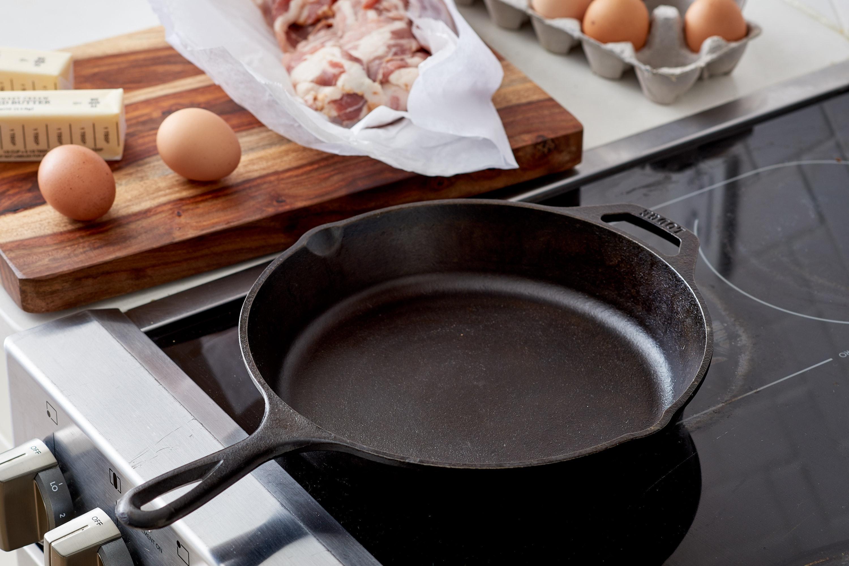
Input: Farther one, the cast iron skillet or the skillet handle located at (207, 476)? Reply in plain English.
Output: In this photo, of the cast iron skillet and the skillet handle located at (207, 476), the more distant one is the cast iron skillet.
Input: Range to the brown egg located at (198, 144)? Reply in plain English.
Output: From the viewpoint of this photo, the brown egg located at (198, 144) is 92.6cm away.
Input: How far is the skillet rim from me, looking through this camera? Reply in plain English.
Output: Relative to the camera, the skillet rim sits at a depth of 65.1cm.
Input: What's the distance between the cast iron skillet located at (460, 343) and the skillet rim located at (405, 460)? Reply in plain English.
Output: From the cast iron skillet located at (460, 343) to the skillet rim located at (405, 460) it is 19.6cm.
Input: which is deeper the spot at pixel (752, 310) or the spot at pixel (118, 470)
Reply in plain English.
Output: Looking at the spot at pixel (752, 310) and the spot at pixel (118, 470), the one further back is the spot at pixel (752, 310).
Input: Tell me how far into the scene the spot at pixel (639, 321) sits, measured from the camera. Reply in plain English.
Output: From the lens, the spot at pixel (639, 321) is about 84.7cm away.
